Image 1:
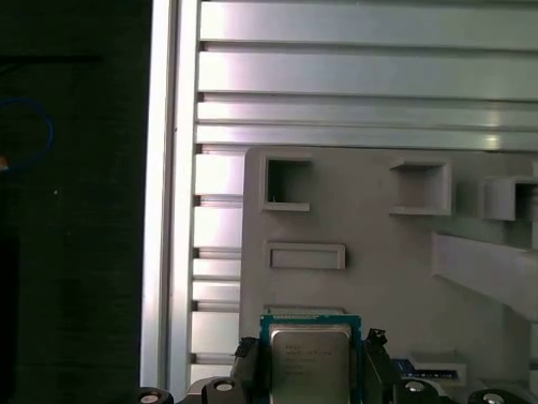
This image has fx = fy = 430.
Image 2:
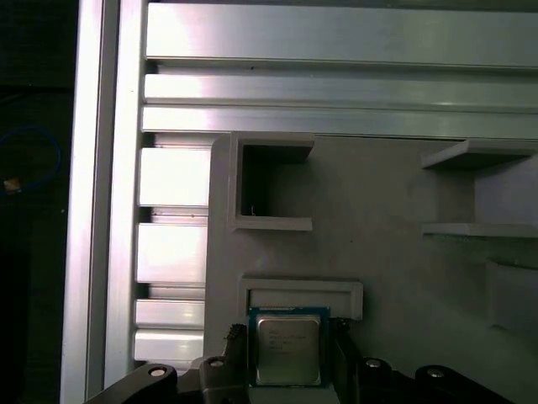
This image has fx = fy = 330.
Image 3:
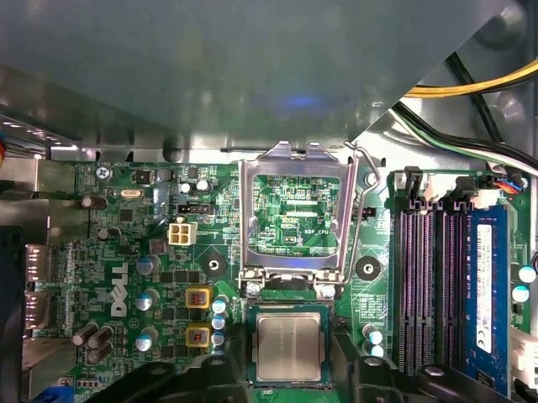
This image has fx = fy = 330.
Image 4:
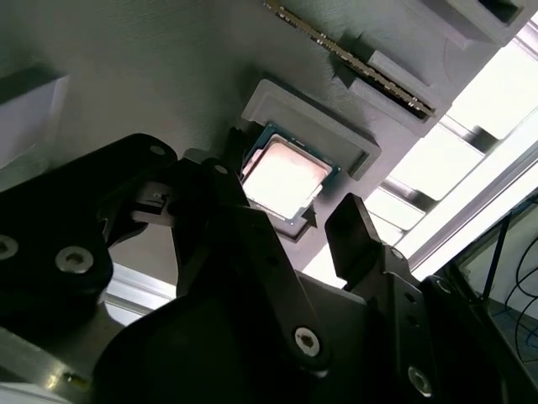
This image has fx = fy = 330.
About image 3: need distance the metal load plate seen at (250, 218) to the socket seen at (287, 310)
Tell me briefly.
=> My estimate is 1.8 inches.
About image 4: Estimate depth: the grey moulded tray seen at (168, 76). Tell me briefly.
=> Somewhere near 5.3 inches.
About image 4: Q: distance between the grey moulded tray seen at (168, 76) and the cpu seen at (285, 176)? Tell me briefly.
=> I'd say 2.5 inches.
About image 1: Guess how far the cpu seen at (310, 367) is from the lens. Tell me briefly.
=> It's about 6.0 inches away.
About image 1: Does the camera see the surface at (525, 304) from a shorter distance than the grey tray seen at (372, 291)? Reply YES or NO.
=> YES.
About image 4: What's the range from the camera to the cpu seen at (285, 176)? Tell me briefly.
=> Maybe 5.6 inches.
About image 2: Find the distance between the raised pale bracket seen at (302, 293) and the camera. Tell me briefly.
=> Depth: 6.3 inches.
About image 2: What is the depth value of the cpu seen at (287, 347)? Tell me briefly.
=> It's 5.8 inches away.
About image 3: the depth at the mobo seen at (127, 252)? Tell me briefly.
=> I'd estimate 6.4 inches.
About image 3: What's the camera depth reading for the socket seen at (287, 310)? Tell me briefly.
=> Estimated at 6.1 inches.
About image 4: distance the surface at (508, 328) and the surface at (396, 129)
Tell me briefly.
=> That's roughly 69.9 inches.
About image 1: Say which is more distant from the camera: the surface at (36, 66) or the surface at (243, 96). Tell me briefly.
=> Probably the surface at (36, 66).
